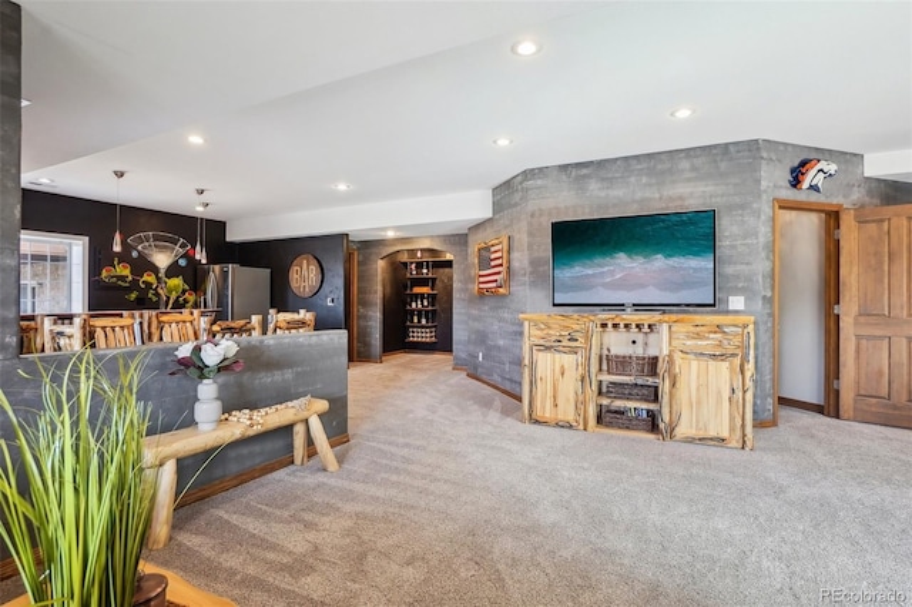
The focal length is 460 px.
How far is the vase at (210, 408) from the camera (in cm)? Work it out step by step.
Edge pixels: (208, 379), (208, 431)
Actual size ≈ 28.4 cm
Size in pixels = 431 - 379 = 52 px
Distance from the camera = focal length * actual size / size in pixels = 460 * 28.4 / 52 = 251.2 cm
